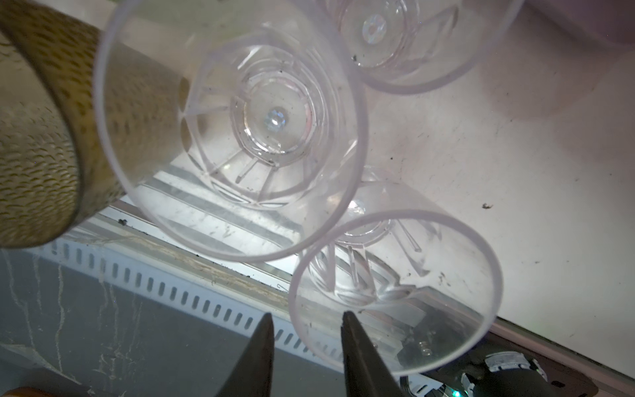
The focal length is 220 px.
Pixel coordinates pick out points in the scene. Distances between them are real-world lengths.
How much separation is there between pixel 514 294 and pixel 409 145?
0.552 feet

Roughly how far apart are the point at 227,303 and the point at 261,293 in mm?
36

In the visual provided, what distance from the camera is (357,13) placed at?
128 mm

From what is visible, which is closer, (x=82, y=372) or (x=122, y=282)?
(x=122, y=282)

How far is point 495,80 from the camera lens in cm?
13.8

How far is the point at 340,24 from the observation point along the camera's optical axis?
131 mm

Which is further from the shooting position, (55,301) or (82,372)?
(82,372)

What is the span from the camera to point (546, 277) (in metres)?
0.190

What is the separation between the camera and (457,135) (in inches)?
5.94

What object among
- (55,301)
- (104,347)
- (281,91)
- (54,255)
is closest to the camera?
(281,91)

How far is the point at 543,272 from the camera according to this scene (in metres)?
0.188

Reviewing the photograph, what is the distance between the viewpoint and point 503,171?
6.23 inches

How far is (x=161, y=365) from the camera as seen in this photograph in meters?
0.250

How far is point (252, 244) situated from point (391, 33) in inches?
6.67

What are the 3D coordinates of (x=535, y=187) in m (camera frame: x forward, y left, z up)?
(0.162, -0.167, 0.007)

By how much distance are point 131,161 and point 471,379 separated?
0.983ft

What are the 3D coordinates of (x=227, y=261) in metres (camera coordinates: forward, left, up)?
(0.197, 0.071, -0.052)
